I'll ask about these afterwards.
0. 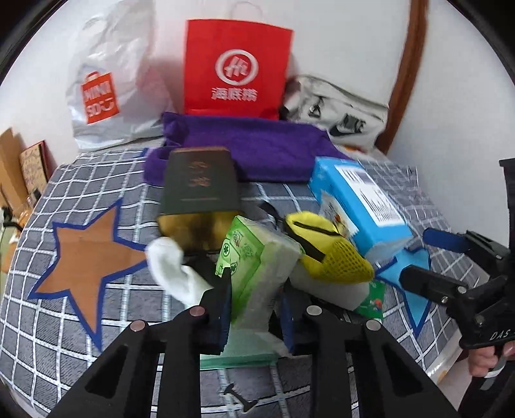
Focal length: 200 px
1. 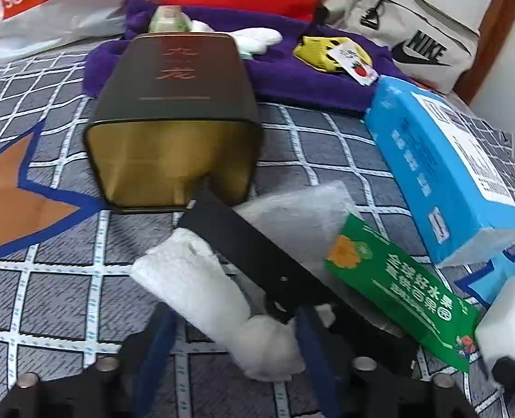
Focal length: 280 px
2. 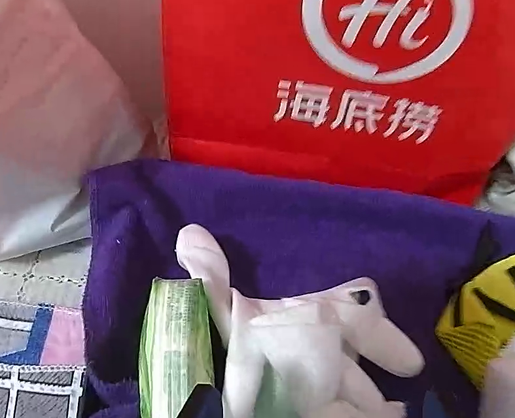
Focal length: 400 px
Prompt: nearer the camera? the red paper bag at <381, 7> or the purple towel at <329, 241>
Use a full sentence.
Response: Comparing the red paper bag at <381, 7> with the purple towel at <329, 241>, the nearer to the camera is the red paper bag.

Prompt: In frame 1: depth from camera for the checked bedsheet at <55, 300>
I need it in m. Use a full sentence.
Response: From where the picture was taken, the checked bedsheet at <55, 300> is about 0.106 meters away.

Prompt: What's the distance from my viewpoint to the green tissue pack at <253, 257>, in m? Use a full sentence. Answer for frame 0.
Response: From the lens, the green tissue pack at <253, 257> is about 0.100 meters away.

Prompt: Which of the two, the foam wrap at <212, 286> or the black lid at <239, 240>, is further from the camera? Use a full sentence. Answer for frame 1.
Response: For the foam wrap at <212, 286> versus the black lid at <239, 240>, the deeper object is the black lid.

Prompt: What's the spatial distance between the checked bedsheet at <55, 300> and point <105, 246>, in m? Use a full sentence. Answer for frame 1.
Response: The distance from the checked bedsheet at <55, 300> to point <105, 246> is 0.039 meters.

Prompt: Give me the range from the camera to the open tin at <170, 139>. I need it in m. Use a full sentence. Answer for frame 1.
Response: In camera coordinates, the open tin at <170, 139> has a depth of 0.114 meters.

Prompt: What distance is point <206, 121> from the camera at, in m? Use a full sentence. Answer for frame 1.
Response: From the lens, point <206, 121> is about 0.111 meters away.

